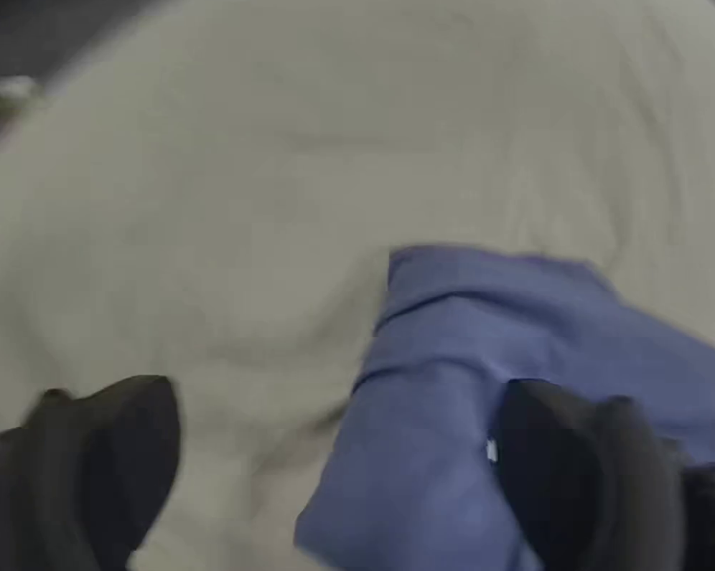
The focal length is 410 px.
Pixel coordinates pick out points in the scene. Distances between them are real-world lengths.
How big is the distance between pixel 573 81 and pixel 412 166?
0.617 ft

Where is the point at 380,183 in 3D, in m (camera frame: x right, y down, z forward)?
(0.013, -0.057, 0.223)

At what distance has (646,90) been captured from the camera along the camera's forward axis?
0.301 meters

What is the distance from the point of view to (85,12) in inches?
33.40

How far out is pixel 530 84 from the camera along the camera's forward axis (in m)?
0.269

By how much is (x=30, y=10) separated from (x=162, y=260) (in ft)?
4.677

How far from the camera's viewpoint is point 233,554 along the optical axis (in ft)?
0.544

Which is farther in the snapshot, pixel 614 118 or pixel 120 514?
pixel 614 118

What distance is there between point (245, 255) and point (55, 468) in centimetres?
14.4

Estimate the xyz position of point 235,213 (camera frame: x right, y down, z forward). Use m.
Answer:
(-0.064, -0.037, 0.205)

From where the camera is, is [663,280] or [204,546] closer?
[204,546]

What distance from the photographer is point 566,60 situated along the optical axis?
28.8cm

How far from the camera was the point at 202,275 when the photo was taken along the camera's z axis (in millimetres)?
195

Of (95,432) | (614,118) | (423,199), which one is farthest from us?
(614,118)

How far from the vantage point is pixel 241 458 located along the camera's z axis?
179 mm

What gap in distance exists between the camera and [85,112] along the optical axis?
0.678ft

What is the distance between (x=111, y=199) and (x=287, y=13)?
18.8cm

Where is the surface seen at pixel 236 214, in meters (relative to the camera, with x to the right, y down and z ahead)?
(-0.063, -0.036, 0.205)

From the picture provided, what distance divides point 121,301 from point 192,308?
0.123ft

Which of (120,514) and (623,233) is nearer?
(120,514)

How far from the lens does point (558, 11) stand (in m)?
0.315

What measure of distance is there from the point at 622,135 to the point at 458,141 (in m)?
0.160

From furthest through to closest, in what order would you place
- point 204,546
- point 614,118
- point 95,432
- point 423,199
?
point 614,118 > point 423,199 > point 204,546 > point 95,432
